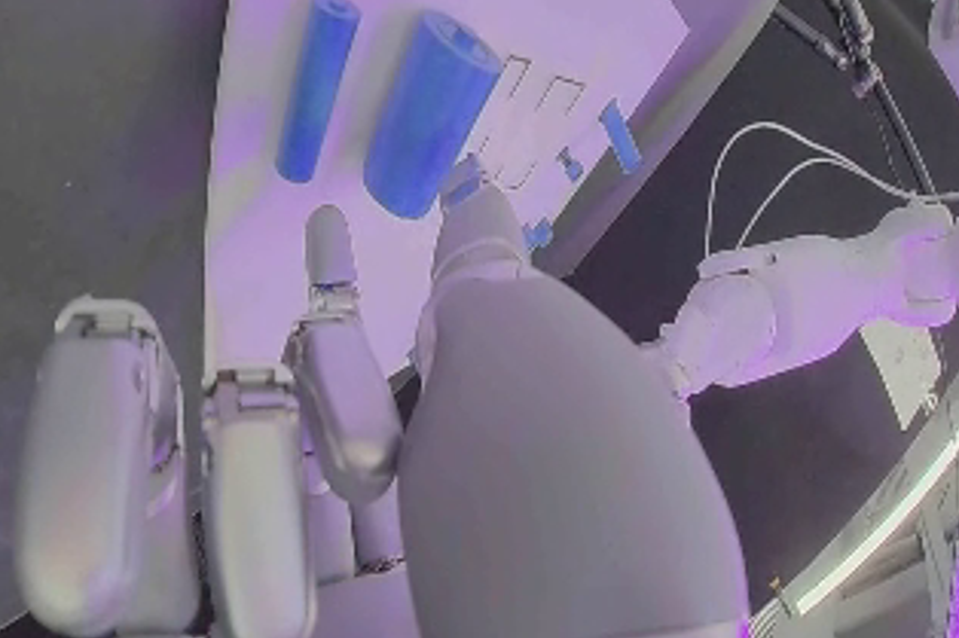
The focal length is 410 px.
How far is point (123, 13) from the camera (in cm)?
7.1
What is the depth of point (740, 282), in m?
0.33
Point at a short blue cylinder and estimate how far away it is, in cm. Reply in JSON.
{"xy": [444, 80], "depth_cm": 12.2}
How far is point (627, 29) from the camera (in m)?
0.22
